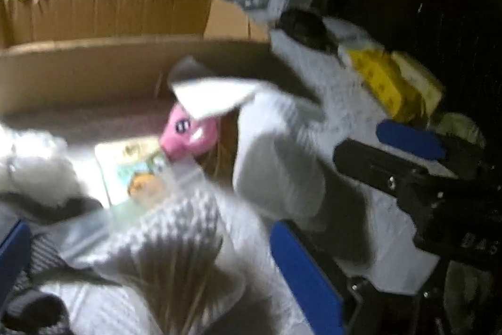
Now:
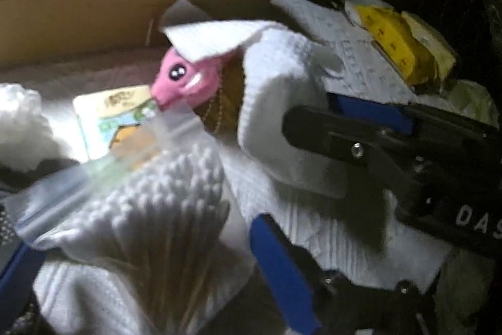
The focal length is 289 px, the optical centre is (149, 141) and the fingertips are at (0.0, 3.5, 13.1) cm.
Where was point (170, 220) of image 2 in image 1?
[174, 249]
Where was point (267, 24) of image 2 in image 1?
[260, 86]
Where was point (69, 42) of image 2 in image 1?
[88, 92]
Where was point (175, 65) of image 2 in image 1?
[181, 119]
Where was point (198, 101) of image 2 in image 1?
[200, 152]
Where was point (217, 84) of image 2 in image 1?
[216, 138]
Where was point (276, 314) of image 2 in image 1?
[263, 329]
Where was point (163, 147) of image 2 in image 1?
[171, 193]
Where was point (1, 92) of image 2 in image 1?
[36, 140]
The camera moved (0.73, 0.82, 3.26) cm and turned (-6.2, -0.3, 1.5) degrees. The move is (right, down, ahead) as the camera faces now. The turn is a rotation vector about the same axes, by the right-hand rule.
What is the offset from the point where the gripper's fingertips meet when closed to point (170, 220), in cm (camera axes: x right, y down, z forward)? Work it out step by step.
Same point in image 1: (174, 249)
Lens distortion: too large to triangulate
Depth ≈ 9.5 cm
Right of the camera = (x - centre x) * depth / focal length = (170 - 149) * 9.5 / 289 = 0.7 cm
Down from the camera = (y - centre y) * depth / focal length = (220 - 141) * 9.5 / 289 = 2.6 cm
From the fingertips = (right, down, depth) - fingertips = (0.7, 2.6, 9.5) - (0.0, 3.5, 13.1) = (0.7, -0.9, -3.6) cm
Would the fingertips close on that exact spot? maybe
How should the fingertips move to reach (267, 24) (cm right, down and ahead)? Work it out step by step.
Same point in image 1: (260, 86)
Lens distortion: too large to triangulate
Depth ≈ 14.7 cm
Right of the camera ≈ 6.9 cm
Down from the camera ≈ -6.7 cm
From the fingertips = (right, down, depth) - fingertips = (6.9, -6.7, 14.7) - (0.0, 3.5, 13.1) = (6.9, -10.2, 1.6) cm
Would the fingertips close on that exact spot? no
